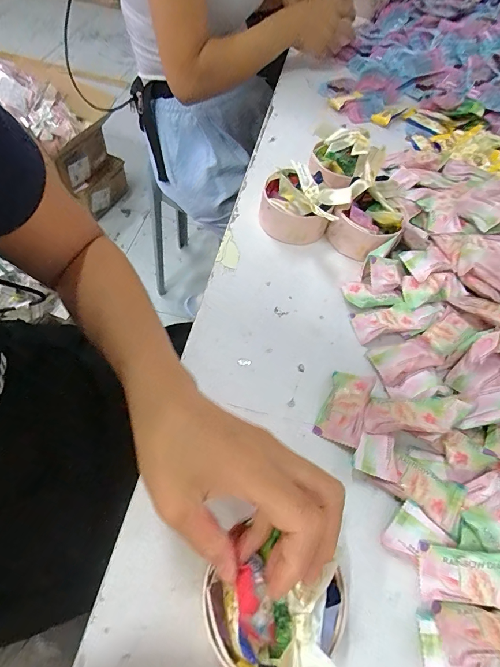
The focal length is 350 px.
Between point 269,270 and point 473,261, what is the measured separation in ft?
0.703

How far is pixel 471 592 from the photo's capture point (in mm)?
227

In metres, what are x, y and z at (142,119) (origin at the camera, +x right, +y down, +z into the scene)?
(-0.240, -0.479, 0.787)

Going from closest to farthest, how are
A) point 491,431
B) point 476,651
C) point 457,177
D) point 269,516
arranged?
point 269,516, point 476,651, point 491,431, point 457,177

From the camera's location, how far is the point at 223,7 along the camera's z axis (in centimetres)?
61.7

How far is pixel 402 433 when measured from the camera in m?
0.303

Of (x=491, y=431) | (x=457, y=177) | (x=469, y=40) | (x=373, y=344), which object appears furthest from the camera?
(x=469, y=40)

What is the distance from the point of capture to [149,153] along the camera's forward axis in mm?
2017

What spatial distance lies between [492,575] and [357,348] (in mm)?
192

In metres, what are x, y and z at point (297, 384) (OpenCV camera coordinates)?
(0.043, 0.046, 0.319)

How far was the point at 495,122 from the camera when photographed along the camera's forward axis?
0.590 m

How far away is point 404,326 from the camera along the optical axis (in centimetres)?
34.9

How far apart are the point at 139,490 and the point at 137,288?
0.165 m

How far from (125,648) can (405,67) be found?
91.9 centimetres

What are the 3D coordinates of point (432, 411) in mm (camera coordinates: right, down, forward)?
(151, 64, 290)

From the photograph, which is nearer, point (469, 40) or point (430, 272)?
point (430, 272)

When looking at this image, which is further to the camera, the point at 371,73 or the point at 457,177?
the point at 371,73

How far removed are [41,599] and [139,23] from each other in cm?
87.1

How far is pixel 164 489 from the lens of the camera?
190 millimetres

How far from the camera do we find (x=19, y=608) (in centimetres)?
31.2

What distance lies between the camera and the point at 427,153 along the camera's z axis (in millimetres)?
508

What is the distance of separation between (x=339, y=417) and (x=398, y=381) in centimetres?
7.3

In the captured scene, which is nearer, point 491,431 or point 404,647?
point 404,647
